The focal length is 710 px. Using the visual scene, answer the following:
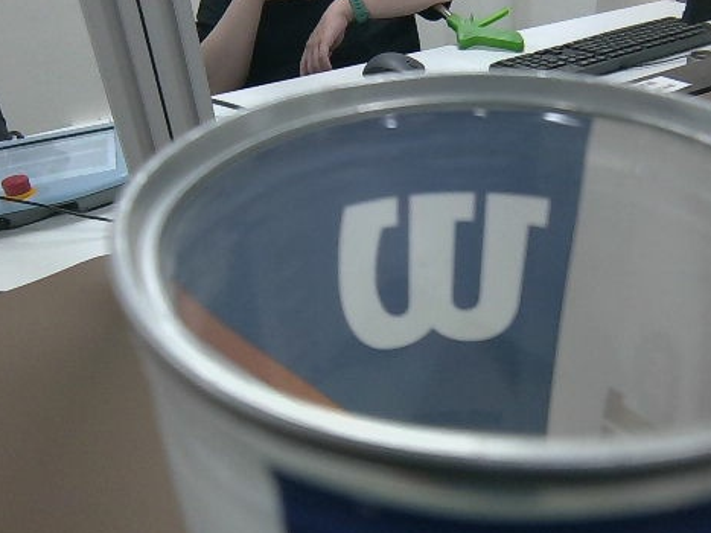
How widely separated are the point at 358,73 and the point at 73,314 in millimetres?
871

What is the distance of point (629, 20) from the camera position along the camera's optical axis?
1.383 m

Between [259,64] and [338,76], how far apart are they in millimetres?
246

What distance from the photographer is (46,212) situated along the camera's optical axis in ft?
2.719

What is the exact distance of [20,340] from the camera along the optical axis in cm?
45.1

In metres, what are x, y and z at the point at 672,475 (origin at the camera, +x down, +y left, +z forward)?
(0.022, -0.033, 0.071)

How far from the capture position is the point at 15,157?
0.949 meters

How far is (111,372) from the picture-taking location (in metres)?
0.415

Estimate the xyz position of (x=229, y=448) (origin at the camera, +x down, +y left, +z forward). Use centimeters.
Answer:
(2.0, 1.4, 8.0)

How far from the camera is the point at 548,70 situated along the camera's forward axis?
3.571ft

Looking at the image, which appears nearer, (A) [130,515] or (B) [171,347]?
(B) [171,347]

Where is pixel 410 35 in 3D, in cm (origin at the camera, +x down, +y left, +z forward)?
(-47.8, -11.4, 145.8)

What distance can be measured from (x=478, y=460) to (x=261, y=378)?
0.399 feet

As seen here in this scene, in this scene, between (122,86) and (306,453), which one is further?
(122,86)

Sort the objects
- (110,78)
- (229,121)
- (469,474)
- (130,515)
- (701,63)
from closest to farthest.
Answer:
(469,474), (229,121), (130,515), (110,78), (701,63)

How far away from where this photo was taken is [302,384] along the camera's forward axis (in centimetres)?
19.9

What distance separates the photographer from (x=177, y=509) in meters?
0.324

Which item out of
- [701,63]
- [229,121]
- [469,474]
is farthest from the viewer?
[701,63]

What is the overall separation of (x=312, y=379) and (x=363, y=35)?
1.263 meters

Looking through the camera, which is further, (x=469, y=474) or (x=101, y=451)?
(x=101, y=451)

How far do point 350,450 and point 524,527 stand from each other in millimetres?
19

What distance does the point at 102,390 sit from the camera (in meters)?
0.401

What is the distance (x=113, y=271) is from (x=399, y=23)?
1.069m
